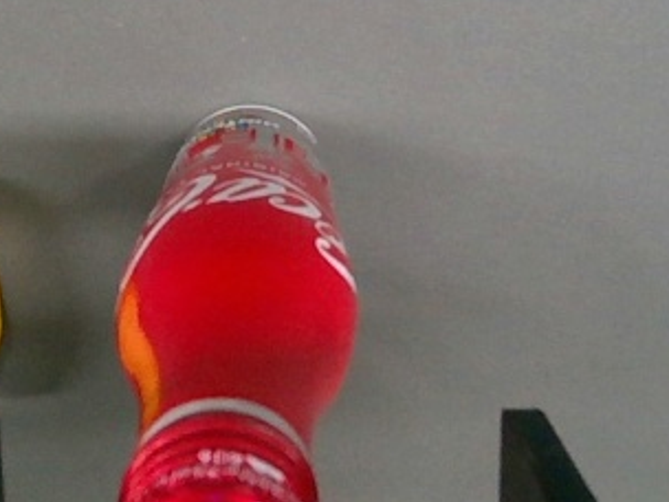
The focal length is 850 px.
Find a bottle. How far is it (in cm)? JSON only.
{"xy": [236, 298], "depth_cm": 13.8}
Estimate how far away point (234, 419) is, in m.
0.11
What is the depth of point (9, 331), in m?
0.28
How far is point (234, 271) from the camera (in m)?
0.14
